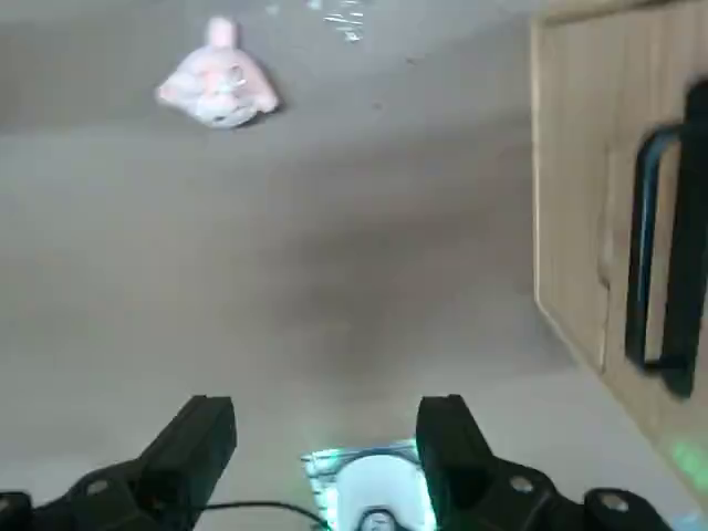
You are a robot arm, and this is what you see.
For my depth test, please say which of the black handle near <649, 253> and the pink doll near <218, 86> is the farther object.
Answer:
The pink doll lies farther out.
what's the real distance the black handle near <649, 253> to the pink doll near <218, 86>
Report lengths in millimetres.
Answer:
Around 359 mm, point to point.
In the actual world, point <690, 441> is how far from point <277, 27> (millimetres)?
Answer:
That's roughly 496 mm.
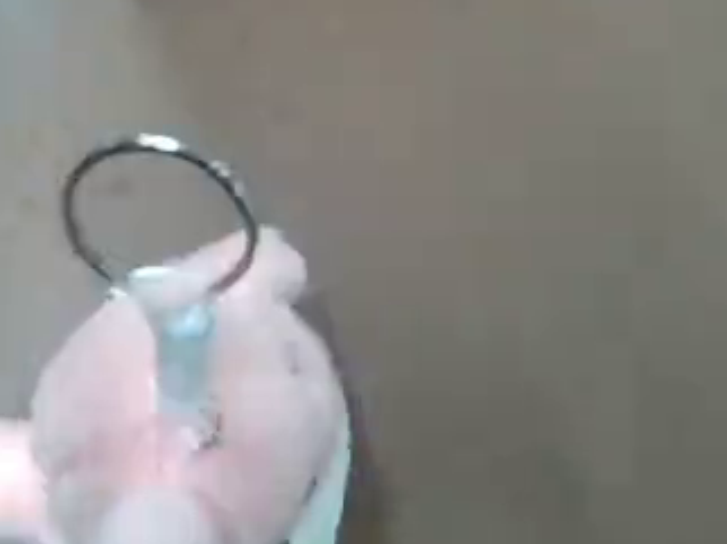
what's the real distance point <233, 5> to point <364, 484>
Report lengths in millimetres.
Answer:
Around 190 mm, point to point.
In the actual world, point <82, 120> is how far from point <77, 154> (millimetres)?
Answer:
That's roughly 14 mm.
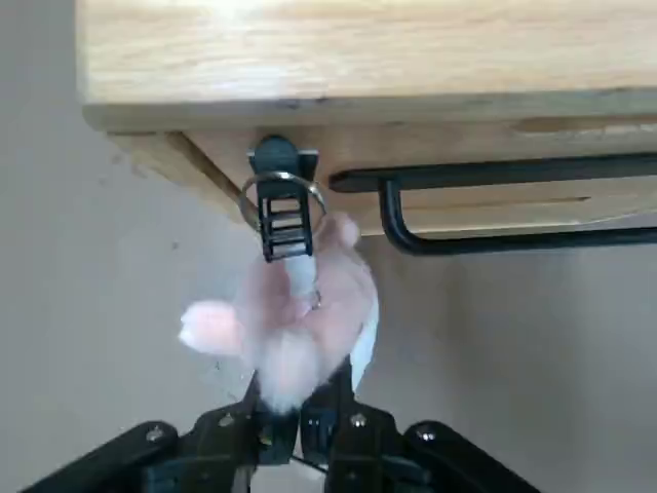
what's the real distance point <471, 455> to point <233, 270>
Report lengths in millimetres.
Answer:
Around 341 mm, point to point.
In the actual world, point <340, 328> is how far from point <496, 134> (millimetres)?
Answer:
That's roughly 83 mm.
